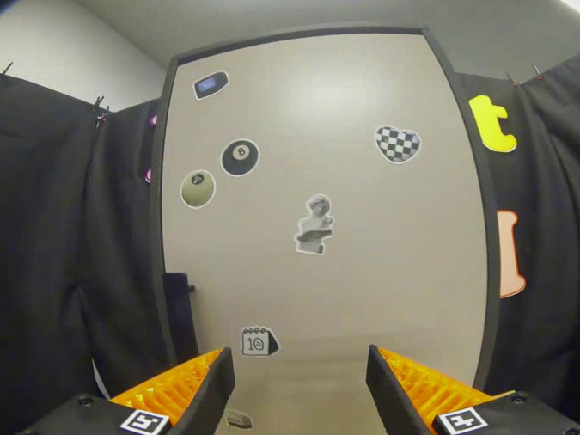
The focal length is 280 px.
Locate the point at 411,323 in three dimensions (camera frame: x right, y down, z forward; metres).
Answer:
(0.121, 0.118, 0.235)

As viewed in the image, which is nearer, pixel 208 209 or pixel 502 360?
pixel 208 209

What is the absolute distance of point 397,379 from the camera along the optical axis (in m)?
0.095

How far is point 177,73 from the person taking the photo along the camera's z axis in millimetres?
336

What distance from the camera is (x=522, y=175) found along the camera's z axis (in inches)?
25.18

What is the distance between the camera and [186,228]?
0.296 meters

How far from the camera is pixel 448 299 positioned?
0.229 metres

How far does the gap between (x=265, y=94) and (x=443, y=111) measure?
20.7cm

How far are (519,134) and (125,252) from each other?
1.469 metres

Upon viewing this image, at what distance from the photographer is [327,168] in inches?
10.69

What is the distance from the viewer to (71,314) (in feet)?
2.592

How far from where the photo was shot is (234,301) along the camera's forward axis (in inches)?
10.80

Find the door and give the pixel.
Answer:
(340, 266)

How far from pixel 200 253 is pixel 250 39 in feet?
1.118

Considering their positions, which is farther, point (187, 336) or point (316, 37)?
point (316, 37)

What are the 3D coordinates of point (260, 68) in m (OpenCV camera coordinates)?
(-0.039, -0.220, 0.305)

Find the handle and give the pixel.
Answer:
(180, 309)

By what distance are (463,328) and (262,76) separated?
0.402 meters
